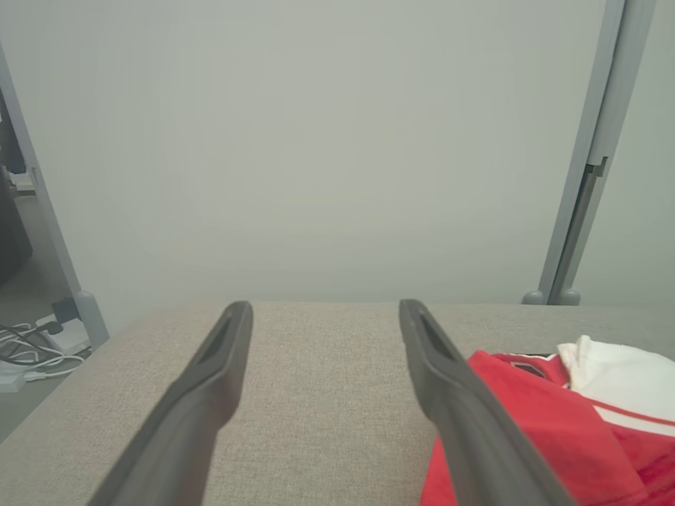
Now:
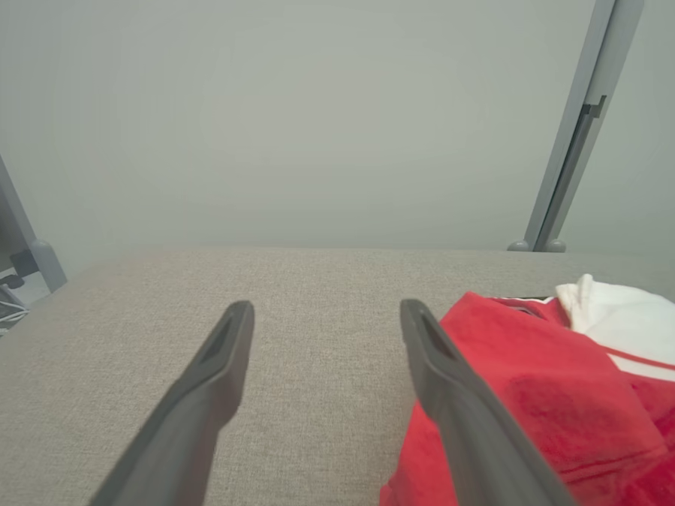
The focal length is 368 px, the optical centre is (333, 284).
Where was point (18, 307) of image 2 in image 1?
[56, 352]
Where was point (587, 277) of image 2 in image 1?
[585, 337]
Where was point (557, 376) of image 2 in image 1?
[549, 428]
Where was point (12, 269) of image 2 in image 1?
[52, 316]
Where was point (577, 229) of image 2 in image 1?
[590, 279]
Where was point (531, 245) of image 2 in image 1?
[546, 296]
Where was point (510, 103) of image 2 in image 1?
[517, 166]
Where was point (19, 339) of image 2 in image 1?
[78, 388]
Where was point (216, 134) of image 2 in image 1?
[248, 198]
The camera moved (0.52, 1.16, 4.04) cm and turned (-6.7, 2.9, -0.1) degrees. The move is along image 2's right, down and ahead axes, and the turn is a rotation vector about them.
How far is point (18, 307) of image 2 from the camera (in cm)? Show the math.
In image 1: (56, 352)
Lens distortion: too large to triangulate
Depth ~ 92.9 cm
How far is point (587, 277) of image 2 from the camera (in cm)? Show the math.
In image 1: (585, 337)
Lens distortion: small
Corrected for the turn = (585, 337) rotated by (6.7, -2.9, 0.1) degrees = (556, 293)
Shift in x = 556 - 587 = -31 px
Pixels from centre = 556 - 333 = 223 px
Depth = (focal length * move right - pixels from centre * move ahead) / shift = (368 * 0.52 - 223 * 4.04) / (-31) = (191.36 - 900.92) / (-31) = -709.56 / (-31) = 22.9 cm
